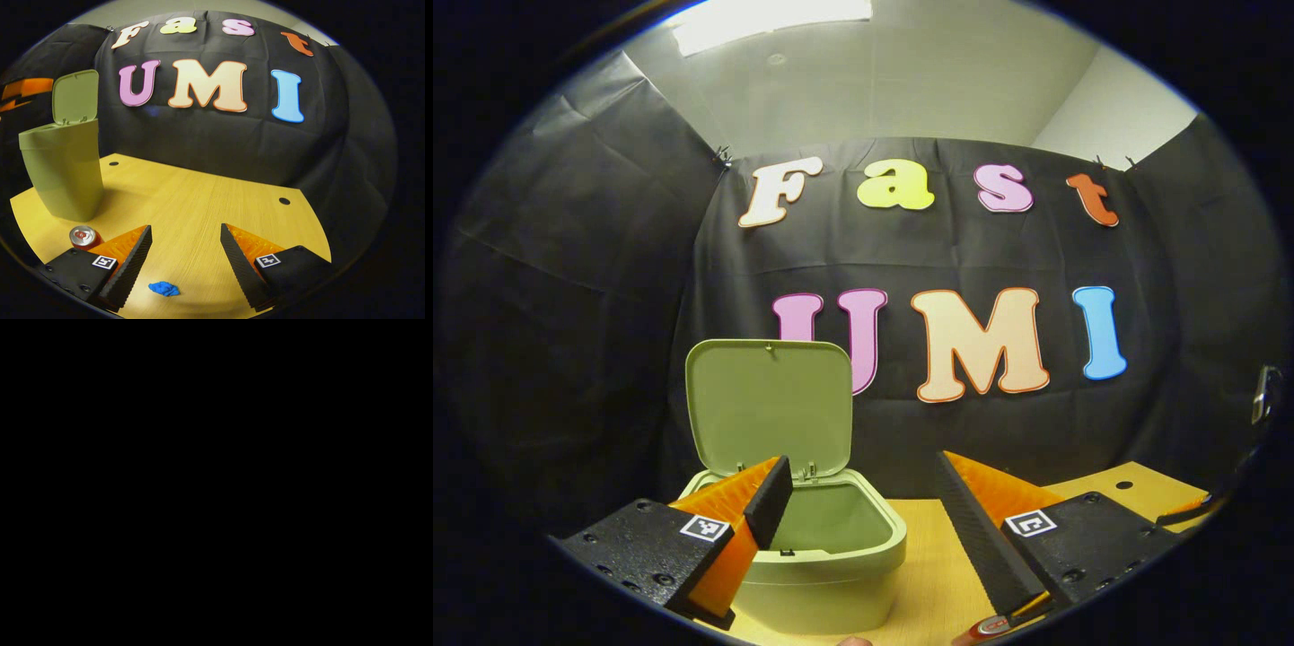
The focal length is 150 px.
### How far away from the viewer does the spot at <127, 104> sit in metres? Answer in JSON.
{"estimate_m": 0.599}

### How far away from the viewer does the worktop near <191, 199> sit in metres? Answer in JSON.
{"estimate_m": 0.444}

### How far away from the viewer does the spot at <199, 224> sit in metres? Answer in JSON.
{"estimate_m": 0.340}

### How far away from the viewer does the spot at <138, 196> sit in metres? Answer in JSON.
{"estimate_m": 0.392}

### How far away from the viewer does the spot at <209, 143> sit in metres? Answer in JSON.
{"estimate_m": 0.641}

### How far away from the viewer does the spot at <181, 120> sit in metres? Answer in JSON.
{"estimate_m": 0.611}

### What's the spatial distance between the worktop near <191, 199> and the spot at <199, 224> in metres? Answer in JSON.
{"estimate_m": 0.121}

